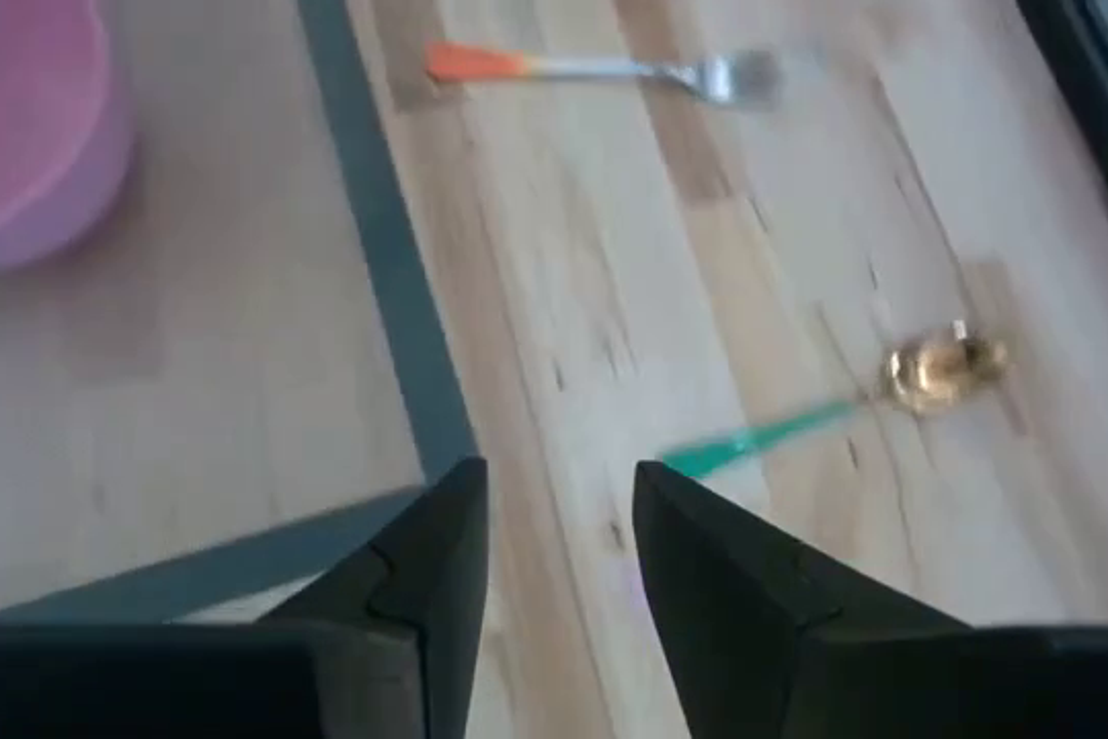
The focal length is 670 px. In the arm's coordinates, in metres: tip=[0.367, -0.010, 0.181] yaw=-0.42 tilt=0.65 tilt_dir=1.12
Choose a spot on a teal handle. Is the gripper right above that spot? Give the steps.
Teal handle: at (715, 458)
Spot straight below the gripper: (516, 539)
Error right in the picture ~ 0.090 m
Error up in the picture ~ 0.036 m
Picture right, in the arm's axes = (cos(yaw), sin(yaw)) = (cos(-0.42), sin(-0.42)) = (0.913, -0.408)
Picture up, in the arm's axes = (-sin(yaw), cos(yaw)) = (0.408, 0.913)
Move = error right * picture right + error up * picture up = 0.090 * (0.913, -0.408) + 0.036 * (0.408, 0.913) = (0.097, -0.004) m
Goal = tip + move = (0.367, -0.010) + (0.097, -0.004) = (0.464, -0.014) m
Length of the move = sqrt(0.097**2 + (-0.004)**2) = 0.097 m
Lined up (within 0.02 m)? 0.097 >= 0.02, so no
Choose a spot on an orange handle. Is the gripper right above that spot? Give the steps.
Orange handle: at (460, 62)
Spot straight below the gripper: (516, 539)
Error right in the picture ~ -0.027 m
Error up in the picture ~ 0.243 m
Picture right, in the arm's axes = (cos(yaw), sin(yaw)) = (cos(-0.42), sin(-0.42)) = (0.913, -0.408)
Picture up, in the arm's axes = (-sin(yaw), cos(yaw)) = (0.408, 0.913)
Move = error right * picture right + error up * picture up = -0.027 * (0.913, -0.408) + 0.243 * (0.408, 0.913) = (0.074, 0.233) m
Goal = tip + move = (0.367, -0.010) + (0.074, 0.233) = (0.441, 0.223) m
Length of the move = sqrt(0.074**2 + 0.233**2) = 0.244 m
Lined up (within 0.02 m)? 0.244 >= 0.02, so no
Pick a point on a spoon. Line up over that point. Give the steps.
Spoon: at (946, 362)
Spot straight below the gripper: (516, 539)
Error right in the picture ~ 0.205 m
Error up in the picture ~ 0.081 m
Picture right, in the arm's axes = (cos(yaw), sin(yaw)) = (cos(-0.42), sin(-0.42)) = (0.913, -0.408)
Picture up, in the arm's axes = (-sin(yaw), cos(yaw)) = (0.408, 0.913)
Move = error right * picture right + error up * picture up = 0.205 * (0.913, -0.408) + 0.081 * (0.408, 0.913) = (0.220, -0.010) m
Goal = tip + move = (0.367, -0.010) + (0.220, -0.010) = (0.587, -0.020) m
Length of the move = sqrt(0.220**2 + (-0.010)**2) = 0.220 m
Already lined up (within 0.02 m)? 0.220 >= 0.02, so no
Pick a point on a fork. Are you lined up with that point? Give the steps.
Fork: at (733, 79)
Spot straight below the gripper: (516, 539)
Error right in the picture ~ 0.117 m
Error up in the picture ~ 0.236 m
Picture right, in the arm's axes = (cos(yaw), sin(yaw)) = (cos(-0.42), sin(-0.42)) = (0.913, -0.408)
Picture up, in the arm's axes = (-sin(yaw), cos(yaw)) = (0.408, 0.913)
Move = error right * picture right + error up * picture up = 0.117 * (0.913, -0.408) + 0.236 * (0.408, 0.913) = (0.203, 0.168) m
Goal = tip + move = (0.367, -0.010) + (0.203, 0.168) = (0.570, 0.158) m
Length of the move = sqrt(0.203**2 + 0.168**2) = 0.264 m
Lined up (within 0.02 m)? 0.264 >= 0.02, so no
